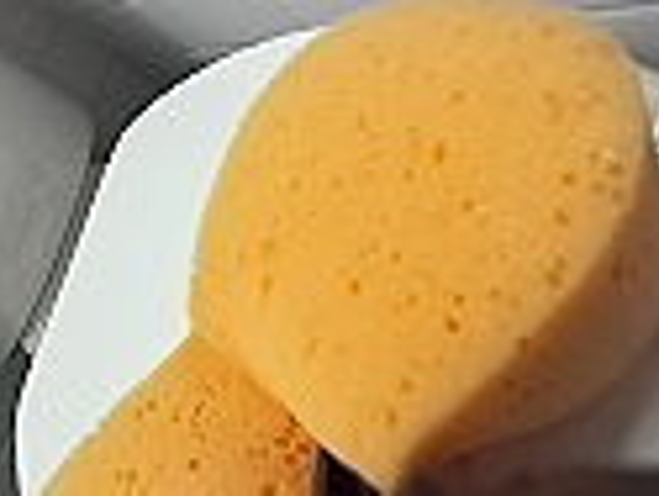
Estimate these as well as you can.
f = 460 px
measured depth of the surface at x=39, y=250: 37.2 centimeters
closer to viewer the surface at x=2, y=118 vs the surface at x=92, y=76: The surface at x=2, y=118
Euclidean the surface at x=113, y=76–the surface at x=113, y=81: 0.7 centimeters
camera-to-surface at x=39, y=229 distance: 36.9 centimeters
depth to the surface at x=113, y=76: 64.1 centimeters
